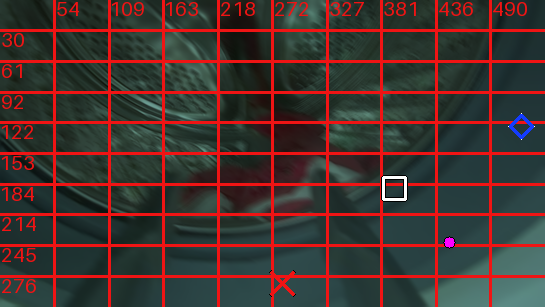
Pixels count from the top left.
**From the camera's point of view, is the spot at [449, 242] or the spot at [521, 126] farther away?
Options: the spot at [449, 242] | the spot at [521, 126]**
the spot at [449, 242]

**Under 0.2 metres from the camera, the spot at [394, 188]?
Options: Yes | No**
No

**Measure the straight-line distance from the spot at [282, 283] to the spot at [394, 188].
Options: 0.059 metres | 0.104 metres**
0.104 metres

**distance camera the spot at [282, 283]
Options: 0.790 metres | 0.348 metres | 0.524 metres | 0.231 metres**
0.231 metres

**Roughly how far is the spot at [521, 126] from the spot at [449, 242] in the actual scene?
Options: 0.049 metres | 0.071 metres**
0.071 metres

